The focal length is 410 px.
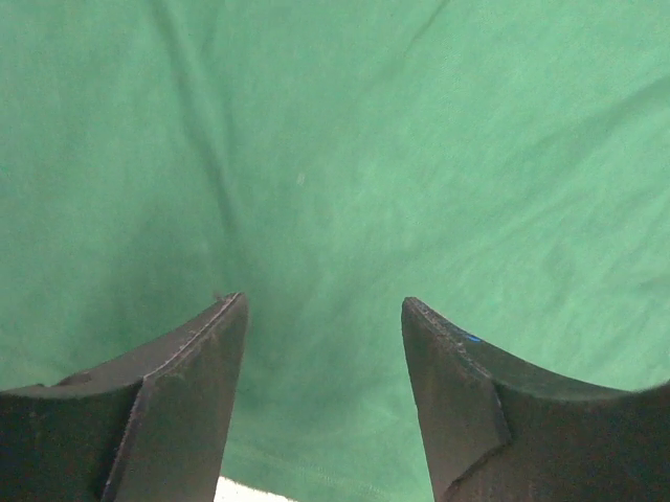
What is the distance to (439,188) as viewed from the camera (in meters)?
0.205

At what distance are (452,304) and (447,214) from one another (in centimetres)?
5.0

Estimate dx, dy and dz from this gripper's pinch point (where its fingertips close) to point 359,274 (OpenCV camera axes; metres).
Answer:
(0.018, -0.008, 0.056)

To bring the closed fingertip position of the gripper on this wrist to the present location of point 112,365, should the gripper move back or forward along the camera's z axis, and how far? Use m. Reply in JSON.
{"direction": "back", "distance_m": 0.067}

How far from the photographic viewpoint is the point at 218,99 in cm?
17.4

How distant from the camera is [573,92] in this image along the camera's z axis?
0.209 metres

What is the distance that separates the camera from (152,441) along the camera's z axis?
71 mm

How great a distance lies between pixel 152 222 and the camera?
179 millimetres

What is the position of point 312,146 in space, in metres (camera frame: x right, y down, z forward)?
(-0.006, -0.049, 0.187)

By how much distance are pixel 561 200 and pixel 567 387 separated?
0.185 m

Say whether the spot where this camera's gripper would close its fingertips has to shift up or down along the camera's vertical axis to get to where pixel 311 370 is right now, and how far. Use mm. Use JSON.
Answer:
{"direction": "down", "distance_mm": 42}

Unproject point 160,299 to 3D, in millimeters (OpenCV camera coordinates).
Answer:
(-76, 21, 188)

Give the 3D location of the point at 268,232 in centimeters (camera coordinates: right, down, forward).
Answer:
(-2.7, -1.0, 19.2)

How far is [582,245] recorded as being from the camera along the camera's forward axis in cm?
23.3

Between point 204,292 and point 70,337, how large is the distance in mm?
62

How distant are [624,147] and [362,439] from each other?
21.7cm

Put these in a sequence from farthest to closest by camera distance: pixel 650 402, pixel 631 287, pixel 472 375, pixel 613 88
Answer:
pixel 631 287 → pixel 613 88 → pixel 472 375 → pixel 650 402

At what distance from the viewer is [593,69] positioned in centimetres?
20.8

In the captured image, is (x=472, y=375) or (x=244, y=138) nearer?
(x=472, y=375)

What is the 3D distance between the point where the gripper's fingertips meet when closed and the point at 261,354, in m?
0.072

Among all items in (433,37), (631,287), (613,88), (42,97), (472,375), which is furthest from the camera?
(631,287)

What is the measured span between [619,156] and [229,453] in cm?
26.5

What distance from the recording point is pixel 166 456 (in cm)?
7.8

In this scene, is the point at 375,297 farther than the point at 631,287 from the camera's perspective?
No

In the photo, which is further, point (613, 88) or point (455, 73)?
point (613, 88)

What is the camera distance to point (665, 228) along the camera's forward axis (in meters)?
0.244

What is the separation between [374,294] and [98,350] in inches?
5.23
